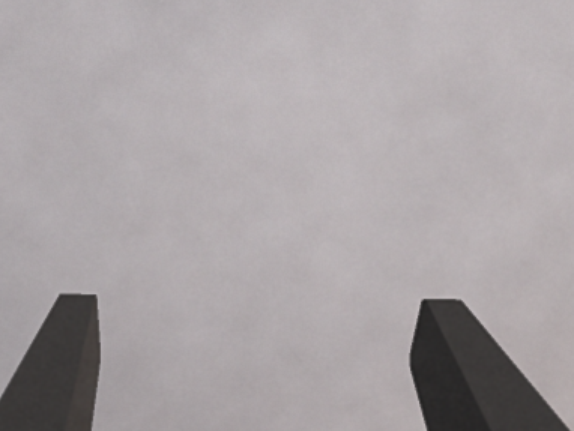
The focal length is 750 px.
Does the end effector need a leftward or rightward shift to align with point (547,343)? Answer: For point (547,343), it's right.
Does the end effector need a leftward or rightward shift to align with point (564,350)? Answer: For point (564,350), it's right.
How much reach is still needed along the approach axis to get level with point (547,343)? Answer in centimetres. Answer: Around 23.0 centimetres to go.
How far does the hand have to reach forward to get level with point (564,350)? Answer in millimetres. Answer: 231 millimetres from the fingertips.
